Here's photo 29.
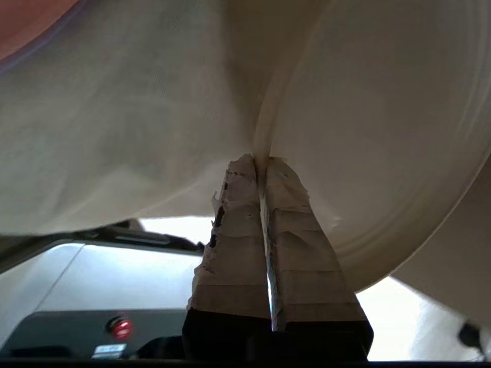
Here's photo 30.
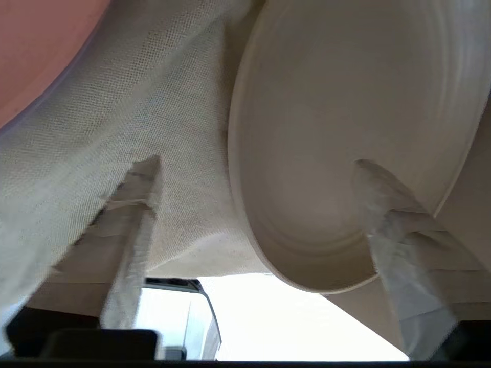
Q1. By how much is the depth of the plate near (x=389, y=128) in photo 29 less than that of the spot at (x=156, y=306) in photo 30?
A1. 25.3 cm

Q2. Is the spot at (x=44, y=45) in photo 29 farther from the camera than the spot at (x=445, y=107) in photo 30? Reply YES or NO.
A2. NO

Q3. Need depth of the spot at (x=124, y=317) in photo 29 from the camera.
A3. 45.4 cm

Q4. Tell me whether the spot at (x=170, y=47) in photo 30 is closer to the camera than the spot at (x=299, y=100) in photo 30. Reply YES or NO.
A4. YES

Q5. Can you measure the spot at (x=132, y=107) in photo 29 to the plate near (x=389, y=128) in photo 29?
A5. 15.0 cm

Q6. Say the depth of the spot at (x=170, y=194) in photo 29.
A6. 17.1 cm

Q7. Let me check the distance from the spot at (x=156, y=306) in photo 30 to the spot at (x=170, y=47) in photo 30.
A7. 42.3 cm

